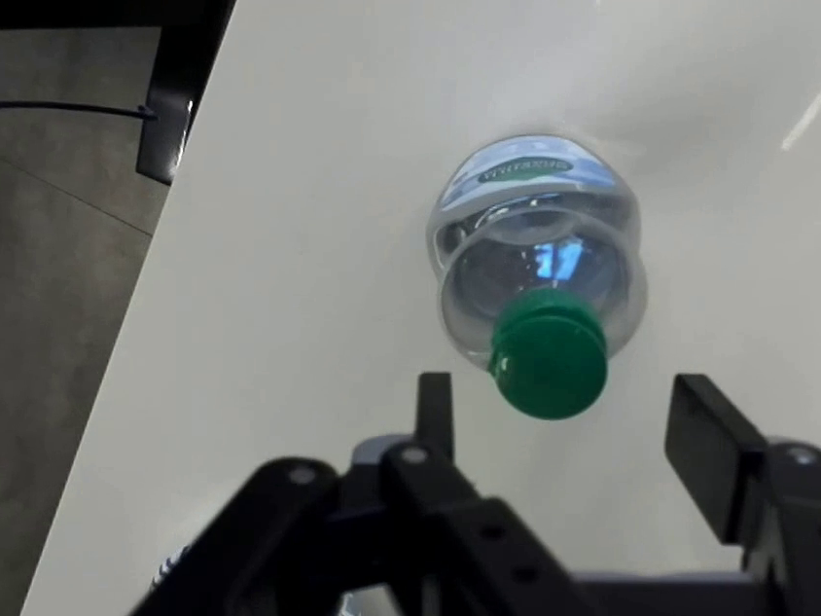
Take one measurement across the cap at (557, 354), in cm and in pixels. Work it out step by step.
Physical size ≈ 2.8 cm
Opposite edges: (490, 354), (606, 354)
Apparent size = 606 − 490 = 116 px
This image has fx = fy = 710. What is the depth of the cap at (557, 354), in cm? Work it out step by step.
Distance from the camera = focal length × physical size ÷ apparent size = 710 × 2.8 ÷ 116 = 17.1 cm
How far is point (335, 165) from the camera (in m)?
0.40
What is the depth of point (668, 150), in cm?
38.0
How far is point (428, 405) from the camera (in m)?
0.15
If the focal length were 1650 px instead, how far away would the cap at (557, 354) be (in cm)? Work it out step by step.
Distance from the camera = focal length × physical size ÷ apparent size = 1650 × 2.8 ÷ 116 = 39.8 cm
